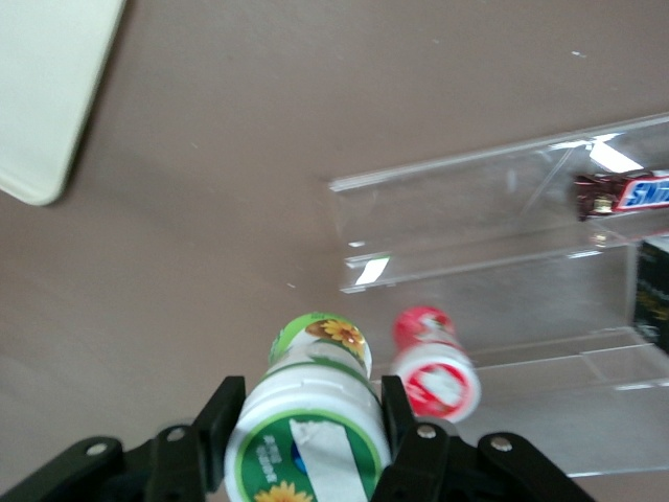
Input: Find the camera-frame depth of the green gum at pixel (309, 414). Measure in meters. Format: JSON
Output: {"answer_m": 0.119}
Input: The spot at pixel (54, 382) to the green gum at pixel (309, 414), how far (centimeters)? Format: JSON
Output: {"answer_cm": 53.7}
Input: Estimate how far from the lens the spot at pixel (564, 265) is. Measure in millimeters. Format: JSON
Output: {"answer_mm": 403}
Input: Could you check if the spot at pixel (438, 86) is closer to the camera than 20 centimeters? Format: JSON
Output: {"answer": false}
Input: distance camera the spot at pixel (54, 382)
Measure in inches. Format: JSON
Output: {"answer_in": 19.9}
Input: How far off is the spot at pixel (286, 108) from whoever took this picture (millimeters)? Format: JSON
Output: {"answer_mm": 386}
